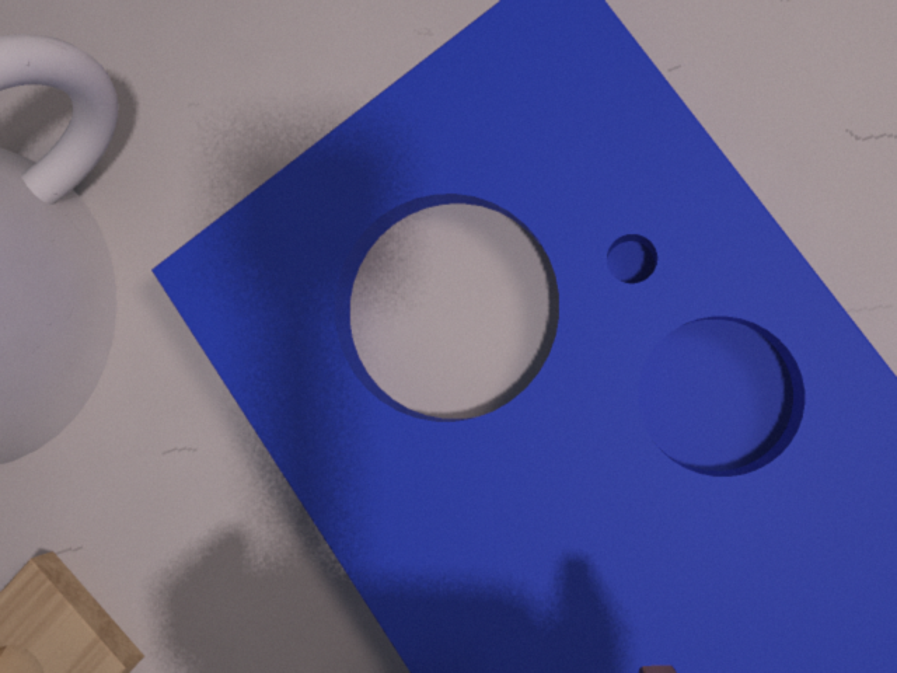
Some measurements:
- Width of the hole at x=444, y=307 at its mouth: 54 millimeters
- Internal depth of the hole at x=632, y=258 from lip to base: 11 millimeters
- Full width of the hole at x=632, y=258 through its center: 11 millimeters
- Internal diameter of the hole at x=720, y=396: 35 millimeters
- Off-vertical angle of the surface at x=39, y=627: 90°
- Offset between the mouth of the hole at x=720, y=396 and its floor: 11 millimeters
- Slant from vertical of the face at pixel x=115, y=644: 1°
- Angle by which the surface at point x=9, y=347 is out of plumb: 0°
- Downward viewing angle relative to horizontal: 80°
